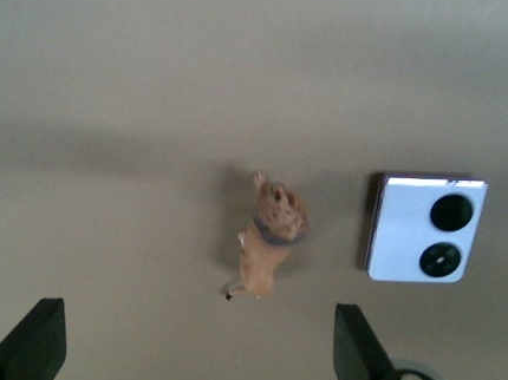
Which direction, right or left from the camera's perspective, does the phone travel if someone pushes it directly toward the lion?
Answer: left
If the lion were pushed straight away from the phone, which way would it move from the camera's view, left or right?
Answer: left
